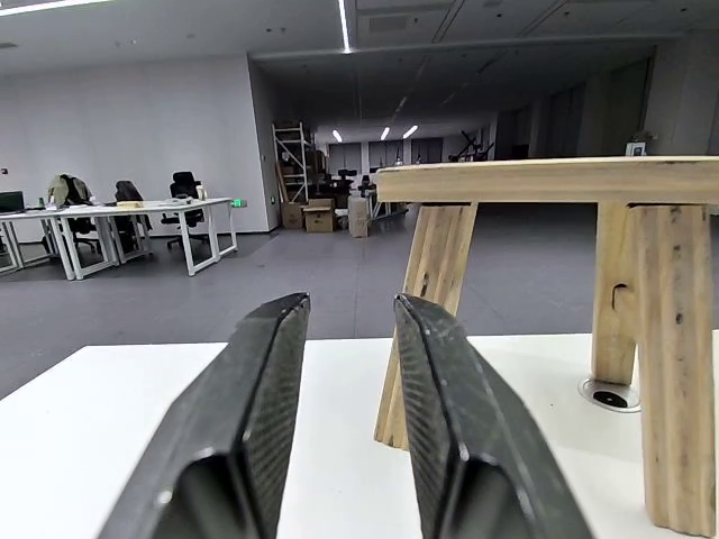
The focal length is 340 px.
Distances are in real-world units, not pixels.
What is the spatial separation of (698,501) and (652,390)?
0.247 ft

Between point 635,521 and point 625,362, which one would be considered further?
point 625,362

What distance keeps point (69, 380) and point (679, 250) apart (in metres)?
0.628

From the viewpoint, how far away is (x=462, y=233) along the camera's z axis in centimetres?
27.6

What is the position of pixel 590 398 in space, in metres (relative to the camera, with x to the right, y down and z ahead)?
(0.240, 0.115, 0.354)

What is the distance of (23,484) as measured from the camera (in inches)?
11.18

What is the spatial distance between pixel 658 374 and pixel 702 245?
87 mm

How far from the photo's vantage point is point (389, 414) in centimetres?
32.2

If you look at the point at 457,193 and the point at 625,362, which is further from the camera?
the point at 625,362

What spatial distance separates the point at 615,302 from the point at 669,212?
0.160m

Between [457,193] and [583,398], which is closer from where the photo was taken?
[457,193]

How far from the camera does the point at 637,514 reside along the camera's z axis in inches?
9.46

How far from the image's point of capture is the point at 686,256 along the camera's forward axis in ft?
0.692

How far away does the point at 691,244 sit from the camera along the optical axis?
0.686 ft

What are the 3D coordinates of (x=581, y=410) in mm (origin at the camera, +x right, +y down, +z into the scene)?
(223, 123, 341)

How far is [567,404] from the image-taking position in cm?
35.0

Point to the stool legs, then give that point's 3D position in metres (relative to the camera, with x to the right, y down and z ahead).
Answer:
(445, 253), at (0.072, -0.028, 0.281)

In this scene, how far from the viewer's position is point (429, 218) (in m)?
0.283
